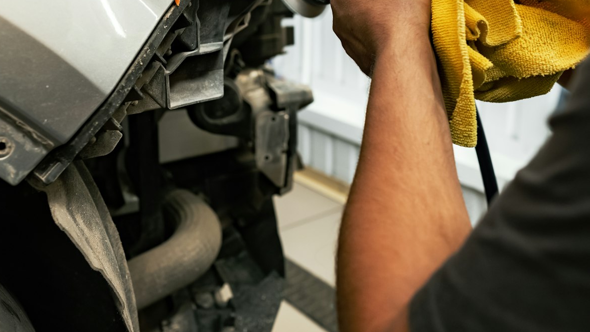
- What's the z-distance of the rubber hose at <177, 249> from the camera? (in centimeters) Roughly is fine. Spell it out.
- One hundred eleven centimetres.
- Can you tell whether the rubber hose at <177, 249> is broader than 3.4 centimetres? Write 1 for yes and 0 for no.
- 1
